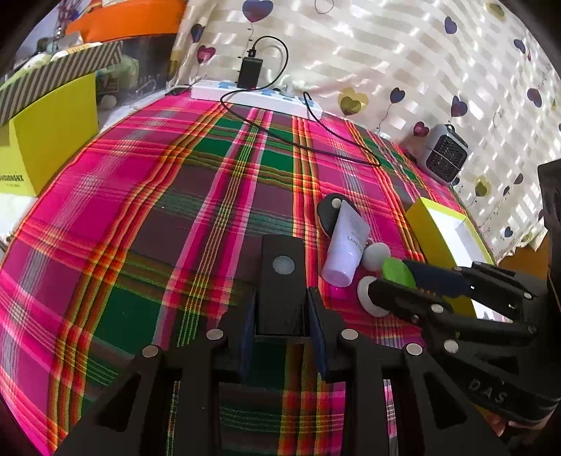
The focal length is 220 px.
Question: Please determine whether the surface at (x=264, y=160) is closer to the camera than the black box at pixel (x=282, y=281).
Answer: Nope

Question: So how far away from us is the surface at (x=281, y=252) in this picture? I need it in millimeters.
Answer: It's roughly 127 millimeters from the lens.

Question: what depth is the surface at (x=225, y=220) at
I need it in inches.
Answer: Estimated at 6.3 inches.

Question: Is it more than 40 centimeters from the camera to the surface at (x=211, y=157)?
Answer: Nope

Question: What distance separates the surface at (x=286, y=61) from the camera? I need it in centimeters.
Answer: Its depth is about 34.2 centimeters.

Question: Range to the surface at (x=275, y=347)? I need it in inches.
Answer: Depth: 4.4 inches.

